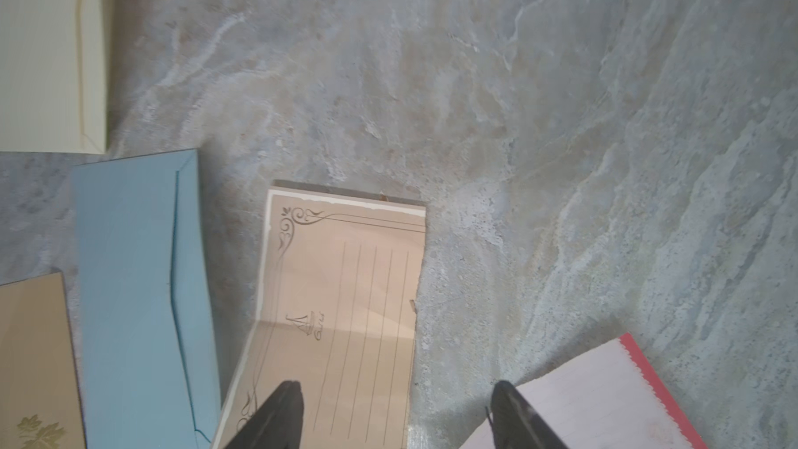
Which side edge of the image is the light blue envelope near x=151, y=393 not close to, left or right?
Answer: right
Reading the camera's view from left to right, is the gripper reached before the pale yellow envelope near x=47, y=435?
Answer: no
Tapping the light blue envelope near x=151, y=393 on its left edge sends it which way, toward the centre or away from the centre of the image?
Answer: toward the centre
